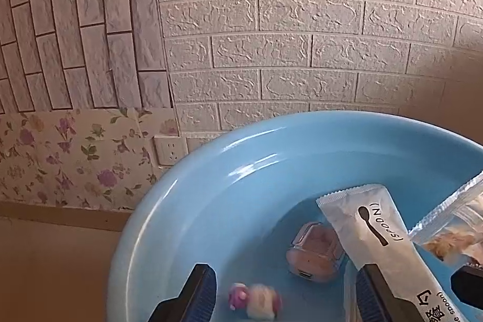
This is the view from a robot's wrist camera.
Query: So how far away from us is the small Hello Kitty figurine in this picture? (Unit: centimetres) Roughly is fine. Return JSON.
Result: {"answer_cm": 20}
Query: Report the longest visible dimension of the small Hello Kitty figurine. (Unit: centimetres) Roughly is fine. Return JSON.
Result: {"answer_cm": 3}
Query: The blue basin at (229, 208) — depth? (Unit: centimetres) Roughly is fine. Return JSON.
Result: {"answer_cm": 21}
